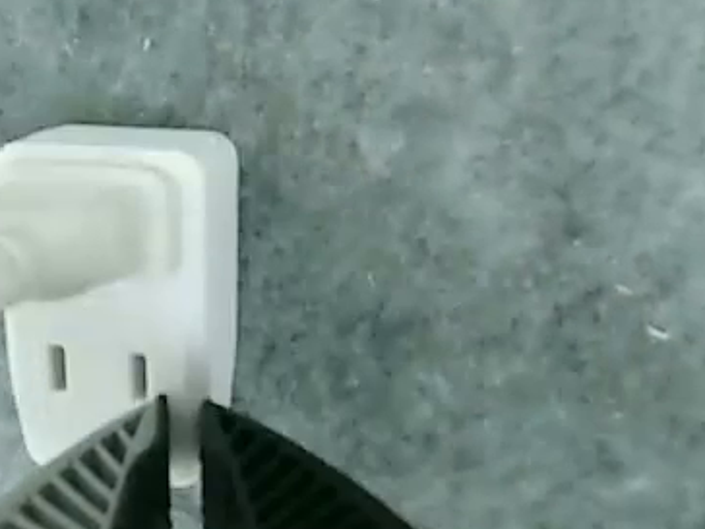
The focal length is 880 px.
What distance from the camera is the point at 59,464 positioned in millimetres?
101

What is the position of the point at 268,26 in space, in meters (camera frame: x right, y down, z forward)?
(-0.011, -0.031, 0.114)

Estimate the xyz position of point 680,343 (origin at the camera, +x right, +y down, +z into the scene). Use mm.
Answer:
(41, 10, 117)

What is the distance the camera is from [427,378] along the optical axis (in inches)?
4.83

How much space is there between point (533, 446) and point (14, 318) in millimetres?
72

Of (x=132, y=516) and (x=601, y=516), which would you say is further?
(x=601, y=516)

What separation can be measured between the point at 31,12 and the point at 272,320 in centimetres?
5.4

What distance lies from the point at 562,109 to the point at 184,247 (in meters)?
0.05

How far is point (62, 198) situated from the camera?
0.339ft

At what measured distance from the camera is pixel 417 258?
119 millimetres

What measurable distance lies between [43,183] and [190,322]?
26mm

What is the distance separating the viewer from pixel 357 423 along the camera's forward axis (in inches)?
4.94

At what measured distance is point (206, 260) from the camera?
11.0 centimetres

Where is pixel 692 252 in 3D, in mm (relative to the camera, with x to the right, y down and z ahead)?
(42, -1, 115)

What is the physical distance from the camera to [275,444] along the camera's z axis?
108 mm

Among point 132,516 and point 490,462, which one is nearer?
point 132,516

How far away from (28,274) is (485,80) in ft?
0.20

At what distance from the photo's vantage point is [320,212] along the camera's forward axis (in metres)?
0.12

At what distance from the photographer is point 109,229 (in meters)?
0.10
